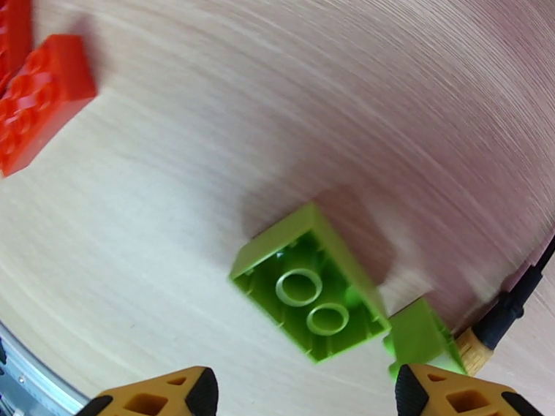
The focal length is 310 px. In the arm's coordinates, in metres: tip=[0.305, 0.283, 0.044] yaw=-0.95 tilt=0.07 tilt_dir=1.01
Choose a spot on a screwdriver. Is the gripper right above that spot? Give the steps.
Screwdriver: pixel (482, 343)
Going straight down, the gripper lands at: (310, 354)
Error right in the image ≈ 0.077 m
Error up in the image ≈ -0.011 m (measured in the arm's xy plane; from this camera angle, the point appears above the landing spot)
Image right, in the arm's axes = (cos(yaw), sin(yaw)) = (cos(-0.95), sin(-0.95)) = (0.582, -0.813)
Image up, in the arm's axes = (-sin(yaw), cos(yaw)) = (0.813, 0.582)
Move = error right * image right + error up * image up = 0.077 * (0.582, -0.813) + (-0.011) * (0.813, 0.582) = (0.036, -0.069) m
New position = tip + move = (0.305, 0.283) + (0.036, -0.069) = (0.341, 0.214) m
Distance to move = sqrt(0.036^2 + (-0.069)^2) = 0.078 m
Lined up (within 0.02 m)? 0.078 >= 0.02, so no
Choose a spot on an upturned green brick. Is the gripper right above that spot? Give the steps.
Upturned green brick: pixel (311, 292)
Going straight down, the gripper lands at: (310, 354)
Error right in the image ≈ 0.000 m
Error up in the image ≈ 0.026 m
Image right, in the arm's axes = (cos(yaw), sin(yaw)) = (cos(-0.95), sin(-0.95)) = (0.582, -0.813)
Image up, in the arm's axes = (-sin(yaw), cos(yaw)) = (0.813, 0.582)
Move = error right * image right + error up * image up = 0.000 * (0.582, -0.813) + 0.026 * (0.813, 0.582) = (0.021, 0.015) m
New position = tip + move = (0.305, 0.283) + (0.021, 0.015) = (0.326, 0.298) m
Distance to move = sqrt(0.021^2 + 0.015^2) = 0.026 m
Lined up (within 0.02 m)? 0.026 >= 0.02, so no
